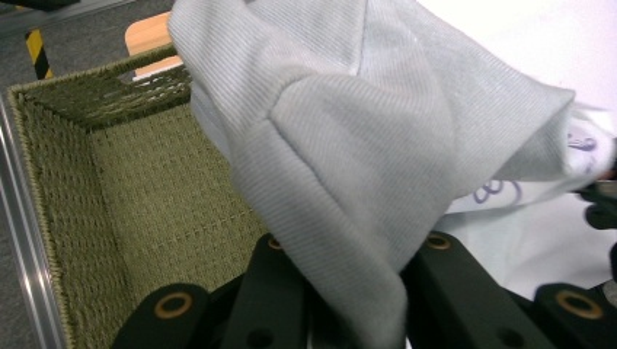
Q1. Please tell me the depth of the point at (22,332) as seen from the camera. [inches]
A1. 40.4 inches.

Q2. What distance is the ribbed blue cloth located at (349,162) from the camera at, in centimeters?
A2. 6.5 centimeters.

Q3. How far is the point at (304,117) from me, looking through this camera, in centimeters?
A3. 6.5 centimeters.

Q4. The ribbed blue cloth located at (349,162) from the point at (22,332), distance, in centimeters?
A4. 144.0 centimeters.

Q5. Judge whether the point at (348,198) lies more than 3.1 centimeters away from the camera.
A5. Yes.

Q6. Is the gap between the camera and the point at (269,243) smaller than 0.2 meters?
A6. Yes.

